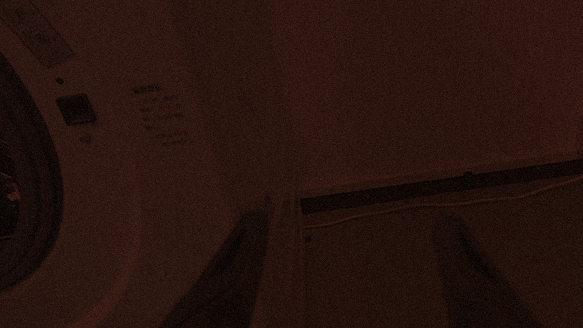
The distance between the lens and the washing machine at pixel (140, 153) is 31.8 cm.
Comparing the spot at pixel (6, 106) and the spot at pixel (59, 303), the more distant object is the spot at pixel (59, 303).
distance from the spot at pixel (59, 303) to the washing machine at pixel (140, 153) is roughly 21.2 cm
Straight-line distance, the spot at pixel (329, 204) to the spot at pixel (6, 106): 71.4 cm.
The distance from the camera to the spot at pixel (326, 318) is 69.7 cm.
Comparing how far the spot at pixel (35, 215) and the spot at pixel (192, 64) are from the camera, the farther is the spot at pixel (35, 215).
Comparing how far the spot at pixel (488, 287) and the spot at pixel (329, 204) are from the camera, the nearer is the spot at pixel (488, 287).
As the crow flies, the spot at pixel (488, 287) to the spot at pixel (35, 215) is 38.7 cm.
